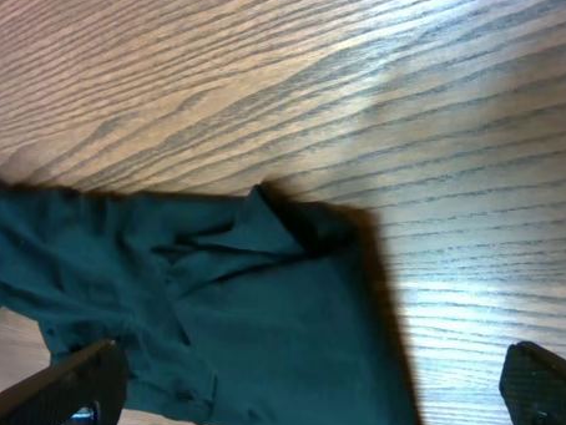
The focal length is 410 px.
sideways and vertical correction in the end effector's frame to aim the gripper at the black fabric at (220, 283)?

56 mm left; 63 mm down

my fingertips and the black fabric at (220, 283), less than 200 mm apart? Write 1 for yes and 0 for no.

1

